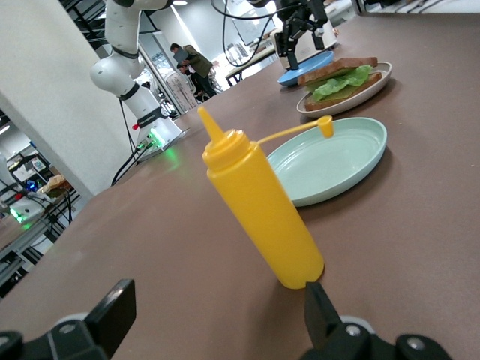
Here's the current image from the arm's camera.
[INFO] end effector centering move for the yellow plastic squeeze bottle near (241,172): Right 0.4 inches and up 2.3 inches.
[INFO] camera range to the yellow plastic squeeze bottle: 8.8 inches.
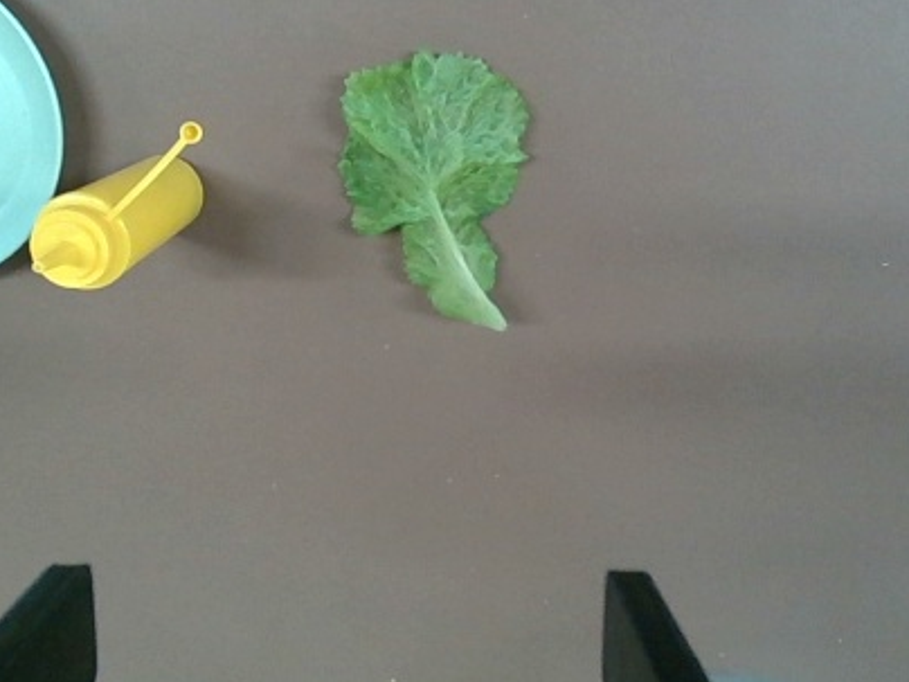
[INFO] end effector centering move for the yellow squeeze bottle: Left 5.2 inches and up 2.0 inches.
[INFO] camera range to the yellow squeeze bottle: 15.7 inches.
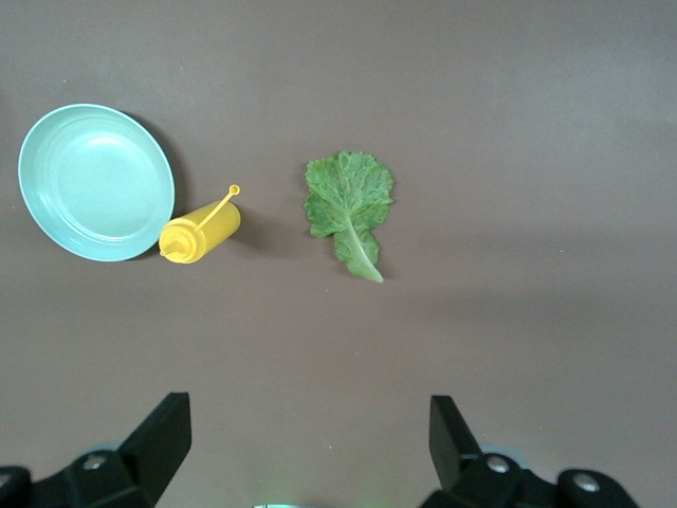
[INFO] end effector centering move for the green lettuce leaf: Right 1.0 inches and up 3.4 inches.
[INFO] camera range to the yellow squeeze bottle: 15.8 inches.
